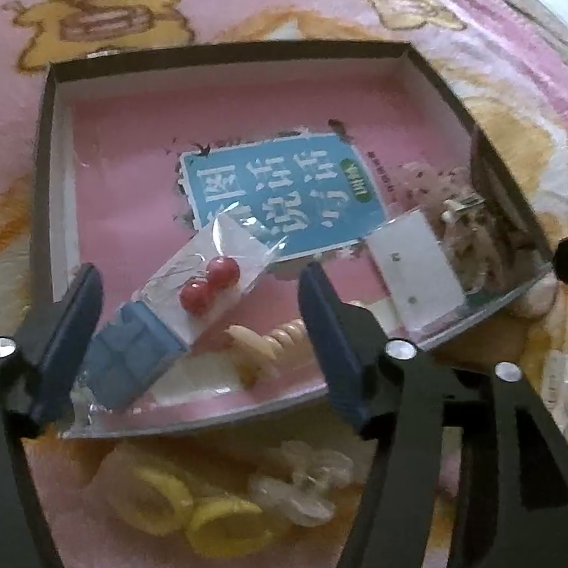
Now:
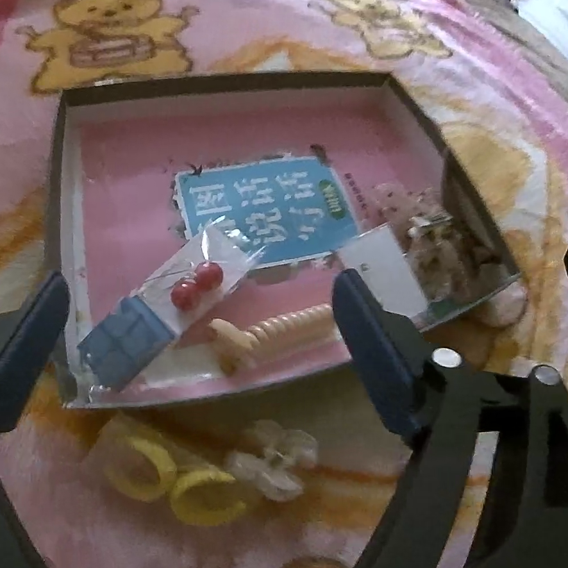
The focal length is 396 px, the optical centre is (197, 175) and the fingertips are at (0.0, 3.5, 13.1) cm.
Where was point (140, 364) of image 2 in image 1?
[147, 382]
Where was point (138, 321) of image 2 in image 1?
[142, 332]
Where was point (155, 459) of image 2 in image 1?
[167, 491]
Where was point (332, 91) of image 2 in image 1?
[348, 62]
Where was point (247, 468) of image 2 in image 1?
[274, 495]
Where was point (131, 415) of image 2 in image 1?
[137, 443]
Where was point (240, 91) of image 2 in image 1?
[248, 61]
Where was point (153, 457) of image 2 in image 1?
[164, 490]
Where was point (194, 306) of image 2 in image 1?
[207, 308]
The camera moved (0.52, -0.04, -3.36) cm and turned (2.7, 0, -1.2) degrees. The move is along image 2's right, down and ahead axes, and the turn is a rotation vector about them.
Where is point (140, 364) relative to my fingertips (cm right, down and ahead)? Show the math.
In image 1: (147, 382)
Lens distortion: large, but it mostly cancels out here
Without the rotation = (147, 382) rotated by (-2.7, 0, 1.2) degrees = (141, 405)
Parallax in y = 405 - 364 = 41 px
Pixels from centre = 405 - 175 = 230 px
Depth = (focal length * move down - pixels from centre * move ahead) / parallax = (396 * (-0.04) - 230 * (-3.36)) / 41 = (-15.84 - (-772.8)) / 41 = 756.96 / 41 = 18.5 cm
Right of the camera ~ -2.9 cm
Down from the camera ~ 9.7 cm
From the fingertips = (right, down, depth) - fingertips = (-2.9, 9.7, 18.5) - (0.0, 3.5, 13.1) = (-2.9, 6.2, 5.4) cm
Would closing now pinch that exact spot? no
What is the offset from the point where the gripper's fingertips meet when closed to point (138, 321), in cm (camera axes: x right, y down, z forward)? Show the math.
In image 1: (142, 332)
Lens distortion: small
Without the rotation = (142, 332) rotated by (-2.7, 0, 1.2) degrees = (137, 353)
Parallax in y = 353 - 321 = 32 px
Pixels from centre = 353 - 175 = 178 px
Depth = (focal length * move down - pixels from centre * move ahead) / parallax = (396 * (-0.04) - 178 * (-3.36)) / 32 = (-15.84 - (-598.08)) / 32 = 582.24 / 32 = 18.2 cm
Right of the camera ~ -2.9 cm
Down from the camera ~ 7.1 cm
From the fingertips = (right, down, depth) - fingertips = (-2.9, 7.1, 18.2) - (0.0, 3.5, 13.1) = (-2.9, 3.6, 5.1) cm
Would closing now pinch that exact spot? no
